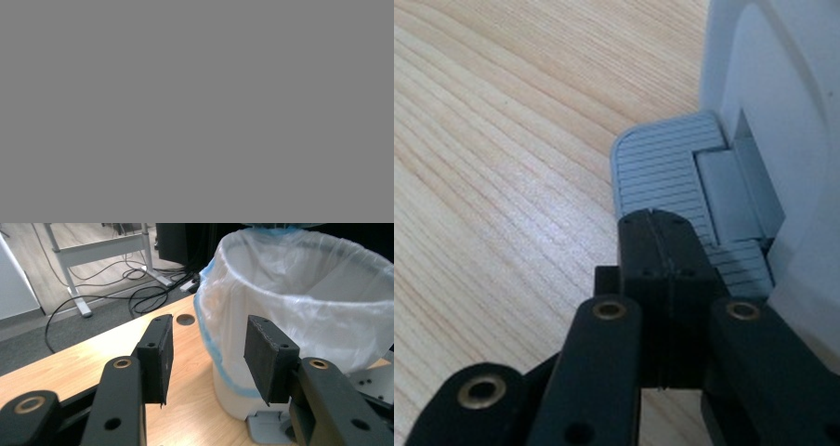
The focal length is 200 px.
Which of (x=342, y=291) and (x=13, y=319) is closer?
(x=342, y=291)

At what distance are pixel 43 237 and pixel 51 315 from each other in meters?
1.972

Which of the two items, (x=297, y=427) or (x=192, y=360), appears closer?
(x=297, y=427)

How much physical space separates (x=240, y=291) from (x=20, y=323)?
6.019ft

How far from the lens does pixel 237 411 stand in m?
0.316

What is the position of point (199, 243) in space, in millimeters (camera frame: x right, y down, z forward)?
(21, -834, 1846)

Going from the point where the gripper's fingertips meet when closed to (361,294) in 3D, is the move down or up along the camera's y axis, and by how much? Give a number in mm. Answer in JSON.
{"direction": "up", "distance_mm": 44}

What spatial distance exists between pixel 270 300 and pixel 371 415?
0.409ft

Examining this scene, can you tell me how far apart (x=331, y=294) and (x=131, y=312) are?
151.1cm

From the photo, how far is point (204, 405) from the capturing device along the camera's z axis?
351mm

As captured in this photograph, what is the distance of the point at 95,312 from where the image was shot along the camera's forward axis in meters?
1.592

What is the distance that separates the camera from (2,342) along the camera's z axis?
1326 mm

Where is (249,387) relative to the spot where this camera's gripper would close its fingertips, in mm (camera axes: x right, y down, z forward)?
(55, 64, 123)

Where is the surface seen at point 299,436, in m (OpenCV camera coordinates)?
(0.035, 0.035, 0.069)

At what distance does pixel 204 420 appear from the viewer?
0.331 m

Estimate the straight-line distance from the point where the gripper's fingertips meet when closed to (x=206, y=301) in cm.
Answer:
17.0

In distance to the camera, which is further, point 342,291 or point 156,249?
point 156,249

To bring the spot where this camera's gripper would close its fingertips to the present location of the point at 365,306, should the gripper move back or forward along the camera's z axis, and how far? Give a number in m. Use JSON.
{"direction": "forward", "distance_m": 0.051}

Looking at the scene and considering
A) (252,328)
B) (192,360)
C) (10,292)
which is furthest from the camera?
(10,292)

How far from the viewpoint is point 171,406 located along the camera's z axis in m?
0.348

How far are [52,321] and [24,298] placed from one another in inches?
9.40

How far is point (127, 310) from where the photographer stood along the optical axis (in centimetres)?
161.8

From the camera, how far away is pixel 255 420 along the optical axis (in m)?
0.317

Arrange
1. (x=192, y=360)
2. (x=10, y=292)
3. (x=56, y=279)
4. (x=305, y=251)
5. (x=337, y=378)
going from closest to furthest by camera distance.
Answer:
1. (x=337, y=378)
2. (x=305, y=251)
3. (x=192, y=360)
4. (x=10, y=292)
5. (x=56, y=279)

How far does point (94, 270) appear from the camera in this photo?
7.022 ft

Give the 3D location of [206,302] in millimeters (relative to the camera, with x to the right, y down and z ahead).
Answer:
(13, -44, 273)

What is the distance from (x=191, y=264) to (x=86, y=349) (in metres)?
1.699
